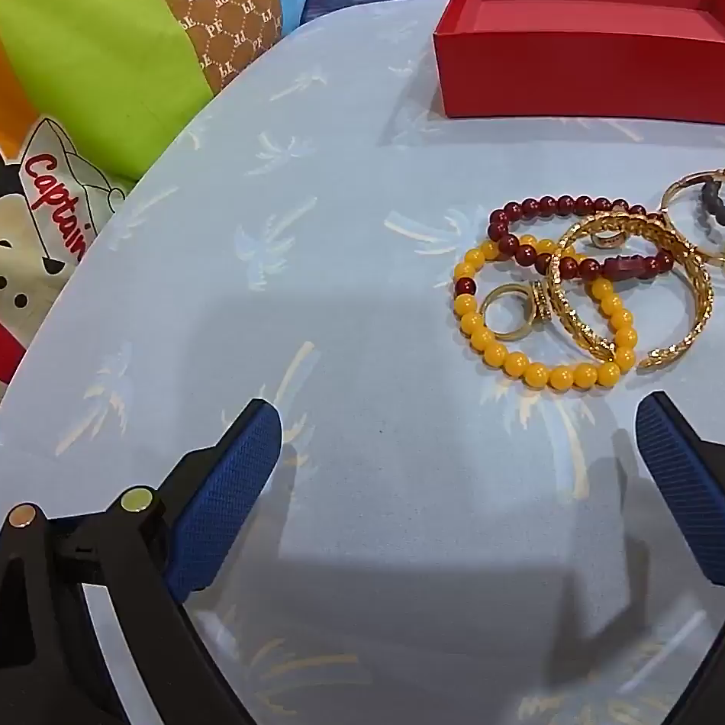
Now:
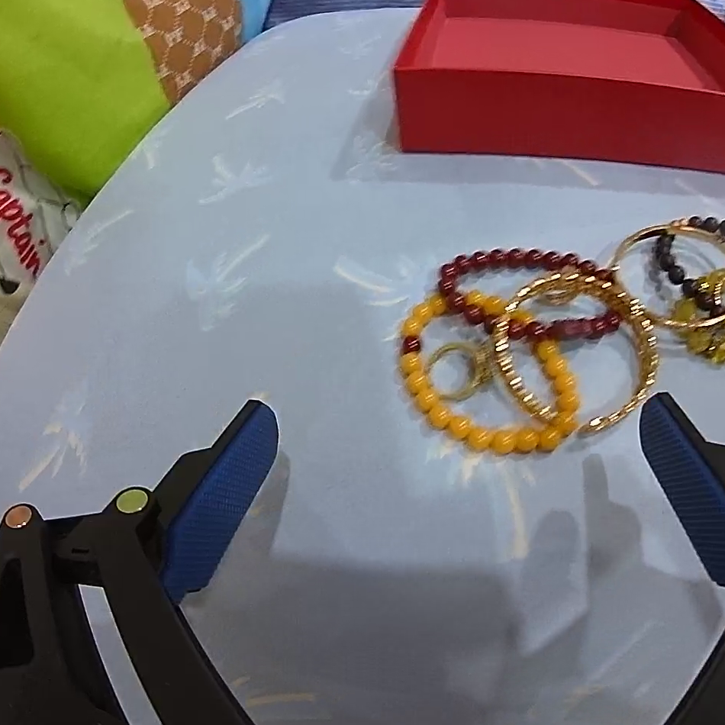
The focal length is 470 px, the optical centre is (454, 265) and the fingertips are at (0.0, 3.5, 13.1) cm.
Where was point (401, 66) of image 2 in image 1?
[441, 31]
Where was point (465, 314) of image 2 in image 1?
[518, 256]
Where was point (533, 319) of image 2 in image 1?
[587, 257]
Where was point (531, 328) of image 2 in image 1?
[585, 265]
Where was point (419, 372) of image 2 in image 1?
[473, 312]
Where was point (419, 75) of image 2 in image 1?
[459, 39]
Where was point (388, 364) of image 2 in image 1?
[440, 308]
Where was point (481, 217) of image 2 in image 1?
[527, 170]
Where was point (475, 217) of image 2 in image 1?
[521, 170]
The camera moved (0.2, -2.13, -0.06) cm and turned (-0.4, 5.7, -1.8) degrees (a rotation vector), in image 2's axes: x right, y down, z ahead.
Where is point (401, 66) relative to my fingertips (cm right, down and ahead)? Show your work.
In image 1: (441, 31)
Lens distortion: too large to triangulate
Depth ≈ 22.7 cm
Right of the camera ≈ -2.7 cm
Down from the camera ≈ -10.3 cm
From the fingertips = (right, down, depth) - fingertips = (-2.7, -10.3, 22.7) - (0.0, 3.5, 13.1) = (-2.7, -13.8, 9.6) cm
Would closing now pinch that exact spot? no
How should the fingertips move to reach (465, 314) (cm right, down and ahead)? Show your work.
In image 1: (518, 256)
Lens distortion: small
Without the rotation = (518, 256) rotated by (0.4, -5.7, 1.8) degrees = (471, 254)
Parallax in y = 254 - 314 = -60 px
Pixels from centre = 254 - 265 = -11 px
Depth = (focal length * move down - pixels from centre * move ahead) / parallax = (470 * (-2.13) - (-11) * (-0.06)) / (-60) = (-1001.1 - 0.66) / (-60) = -1001.76 / (-60) = 16.7 cm
Right of the camera = (x - centre x) * depth / focal length = (465 - 454) * 16.7 / 470 = 0.4 cm
Down from the camera = (y - centre y) * depth / focal length = (314 - 265) * 16.7 / 470 = 1.7 cm
From the fingertips = (right, down, depth) - fingertips = (0.4, 1.7, 16.7) - (0.0, 3.5, 13.1) = (0.4, -1.8, 3.6) cm
Would closing now pinch that exact spot? no
